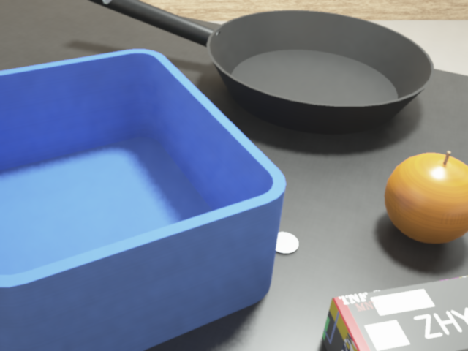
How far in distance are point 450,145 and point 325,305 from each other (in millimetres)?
251

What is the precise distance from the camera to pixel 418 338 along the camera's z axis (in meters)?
0.283

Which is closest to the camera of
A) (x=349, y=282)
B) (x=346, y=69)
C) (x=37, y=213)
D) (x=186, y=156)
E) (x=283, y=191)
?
(x=283, y=191)

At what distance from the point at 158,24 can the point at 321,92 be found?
200 mm

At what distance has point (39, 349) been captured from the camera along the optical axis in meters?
0.268

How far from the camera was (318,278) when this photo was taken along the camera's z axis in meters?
0.365

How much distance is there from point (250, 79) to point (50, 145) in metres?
0.240

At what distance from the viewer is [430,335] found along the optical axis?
11.22 inches

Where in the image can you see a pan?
[305,65]

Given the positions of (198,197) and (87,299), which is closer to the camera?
(87,299)

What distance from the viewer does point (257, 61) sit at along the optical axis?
627mm

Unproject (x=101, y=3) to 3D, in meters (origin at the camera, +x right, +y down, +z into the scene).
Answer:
(-0.153, -0.199, 0.608)

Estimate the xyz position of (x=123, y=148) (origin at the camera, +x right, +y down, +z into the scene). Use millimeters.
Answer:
(-99, -25, 472)

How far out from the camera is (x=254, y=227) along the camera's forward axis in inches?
11.81

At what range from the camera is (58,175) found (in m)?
0.435

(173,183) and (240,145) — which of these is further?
(173,183)

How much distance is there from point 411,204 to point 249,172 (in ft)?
0.394

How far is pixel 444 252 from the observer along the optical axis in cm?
39.3
